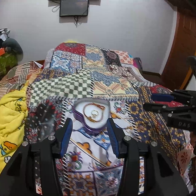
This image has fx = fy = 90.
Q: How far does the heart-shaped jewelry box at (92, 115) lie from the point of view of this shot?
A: 22.8 centimeters
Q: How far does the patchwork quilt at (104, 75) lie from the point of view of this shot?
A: 37.9 centimeters
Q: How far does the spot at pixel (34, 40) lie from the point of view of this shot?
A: 97.7 centimeters
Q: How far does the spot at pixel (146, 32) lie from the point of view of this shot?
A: 121.1 centimeters
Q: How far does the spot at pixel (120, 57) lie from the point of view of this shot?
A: 73.1 centimeters
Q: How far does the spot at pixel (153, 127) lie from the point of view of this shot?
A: 25.1 centimeters
